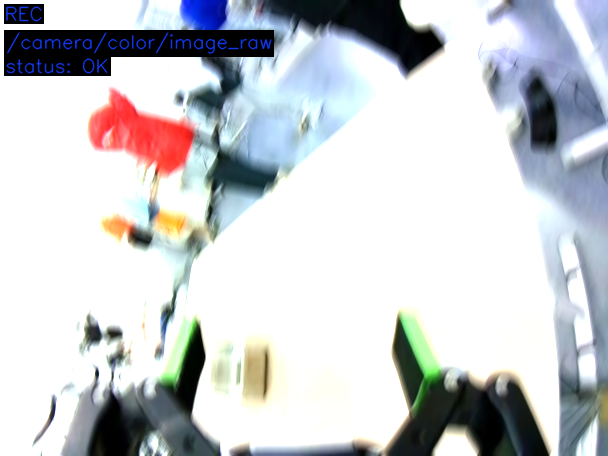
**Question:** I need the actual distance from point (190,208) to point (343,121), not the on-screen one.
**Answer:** About 116.7 in

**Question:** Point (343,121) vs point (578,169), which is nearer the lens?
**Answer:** Point (578,169)

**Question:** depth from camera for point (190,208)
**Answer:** About 180.1 in

